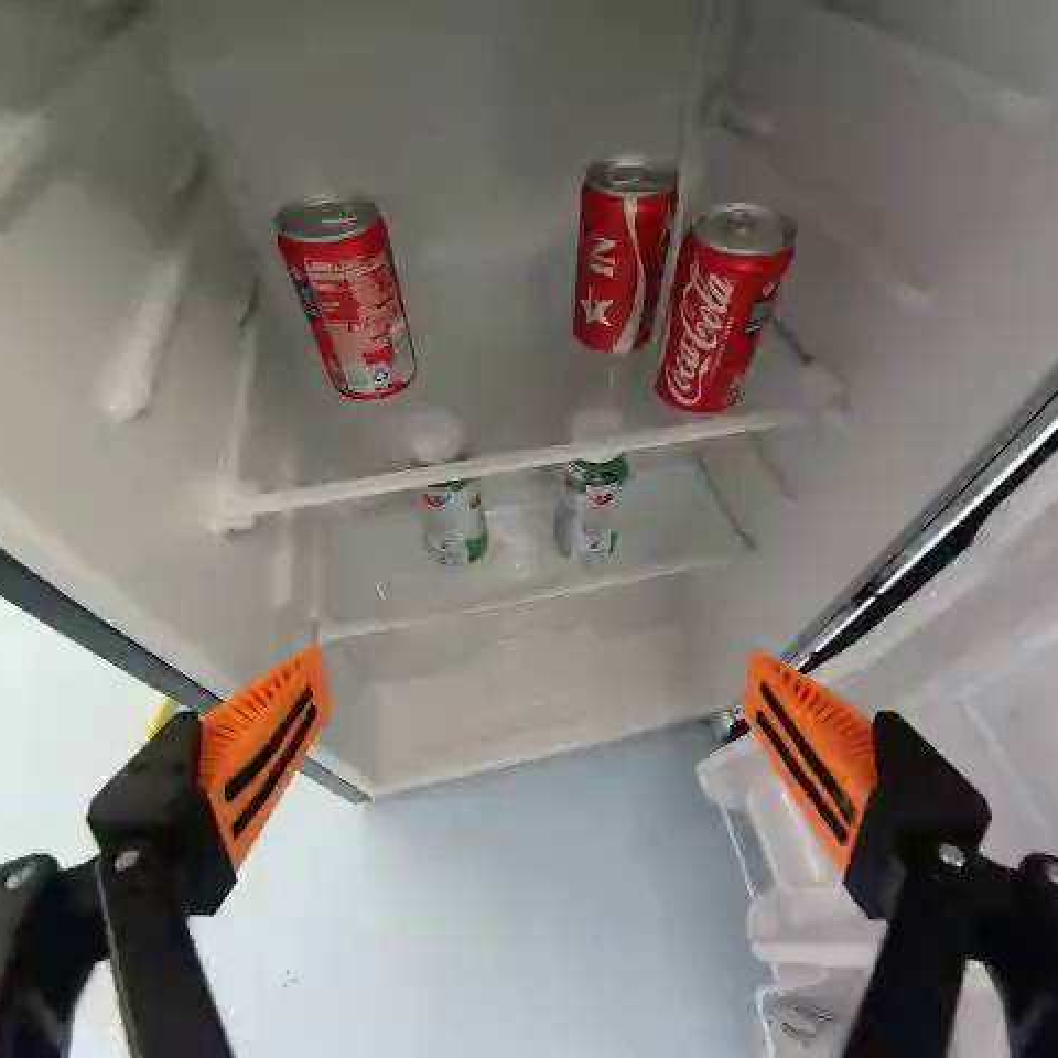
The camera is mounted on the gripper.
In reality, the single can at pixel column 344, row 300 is six centimetres wide.
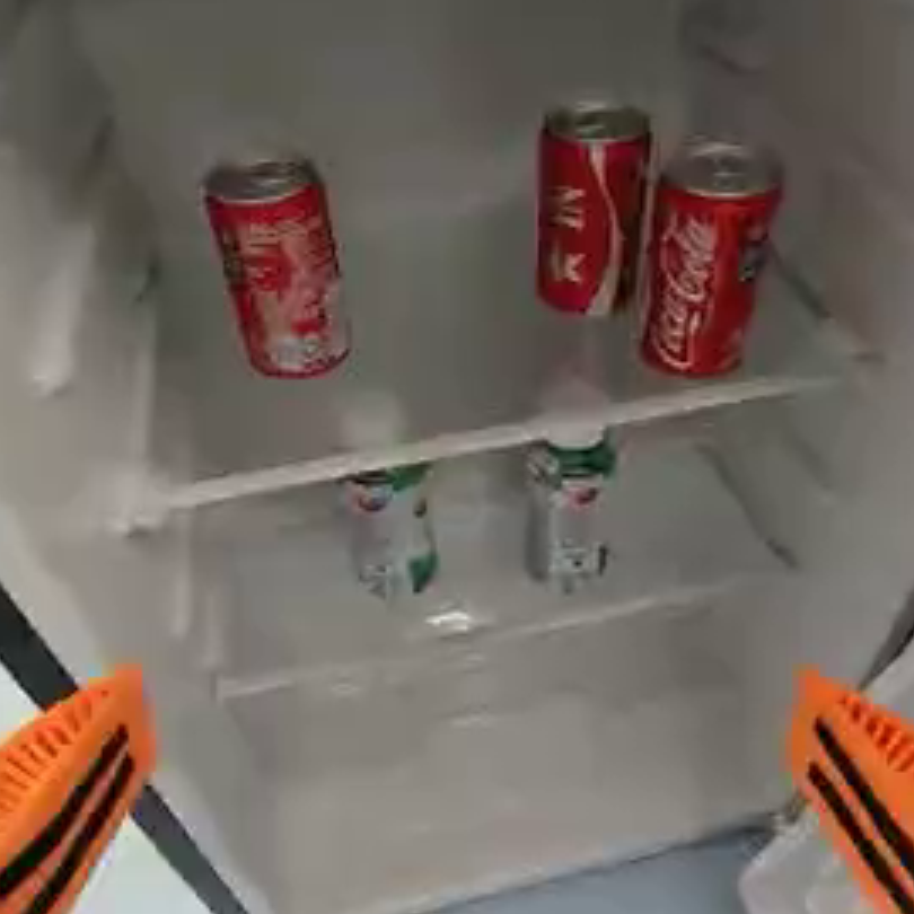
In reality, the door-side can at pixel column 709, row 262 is five centimetres wide.
